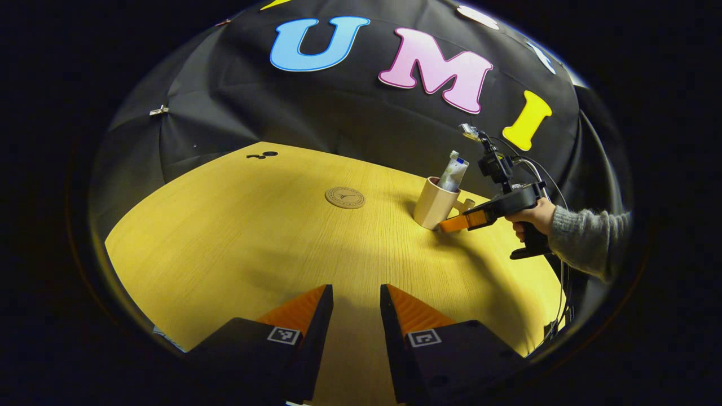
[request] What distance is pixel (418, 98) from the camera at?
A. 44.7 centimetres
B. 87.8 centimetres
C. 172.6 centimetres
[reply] A
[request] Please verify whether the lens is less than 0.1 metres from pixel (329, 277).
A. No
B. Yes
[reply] A
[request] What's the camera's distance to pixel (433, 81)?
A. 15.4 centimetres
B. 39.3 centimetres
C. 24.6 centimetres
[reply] B
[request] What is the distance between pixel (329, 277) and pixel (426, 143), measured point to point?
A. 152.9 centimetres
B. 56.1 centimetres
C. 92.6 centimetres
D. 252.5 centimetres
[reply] B
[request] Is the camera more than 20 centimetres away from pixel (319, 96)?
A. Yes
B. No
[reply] A
